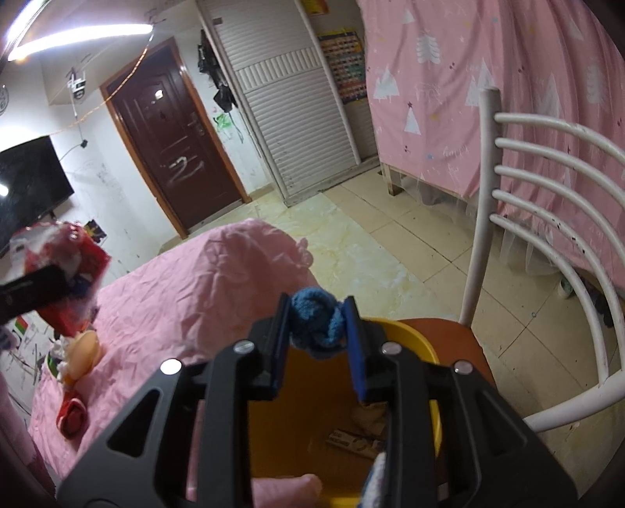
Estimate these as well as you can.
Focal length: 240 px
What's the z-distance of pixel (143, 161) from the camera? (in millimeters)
1862 millimeters
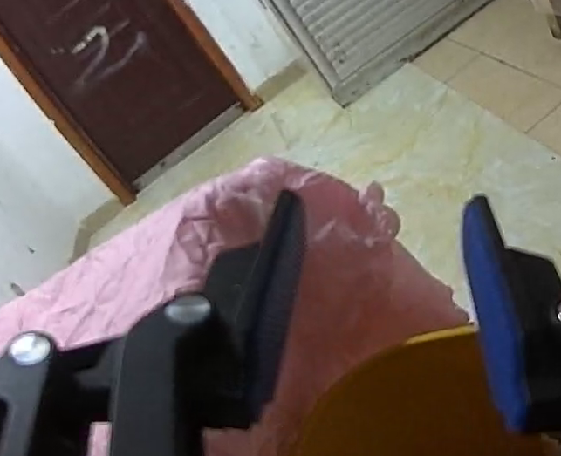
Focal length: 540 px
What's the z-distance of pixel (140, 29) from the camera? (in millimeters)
2361 millimeters
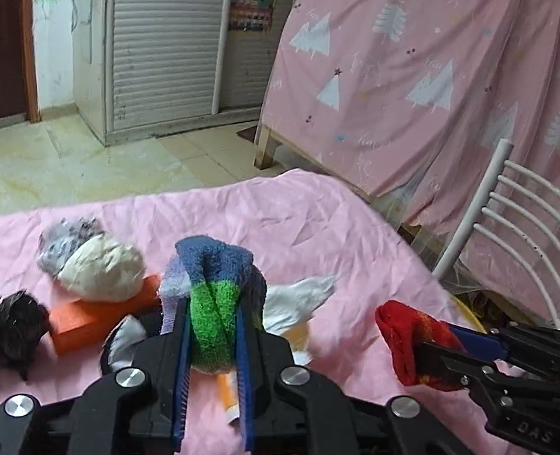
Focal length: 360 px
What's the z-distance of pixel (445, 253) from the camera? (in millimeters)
713 millimeters
